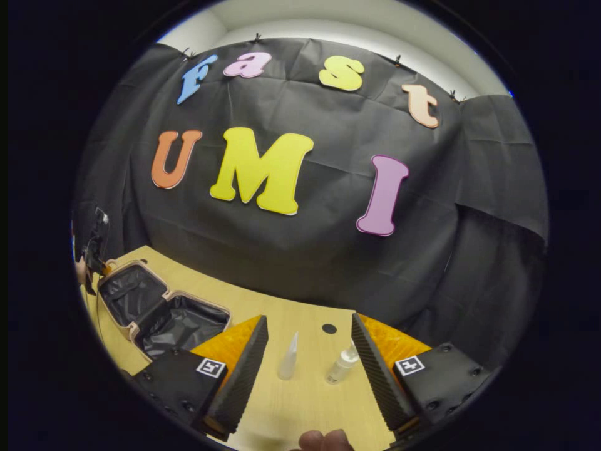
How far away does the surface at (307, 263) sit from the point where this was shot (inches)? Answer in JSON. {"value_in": 30.2}
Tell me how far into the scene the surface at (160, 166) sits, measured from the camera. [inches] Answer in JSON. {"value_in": 28.4}
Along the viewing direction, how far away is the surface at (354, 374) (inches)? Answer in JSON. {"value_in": 16.3}
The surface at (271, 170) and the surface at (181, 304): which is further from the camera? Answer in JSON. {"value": "surface at (271, 170)"}
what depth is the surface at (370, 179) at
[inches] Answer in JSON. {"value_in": 27.2}
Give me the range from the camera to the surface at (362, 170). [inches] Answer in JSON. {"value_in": 27.3}
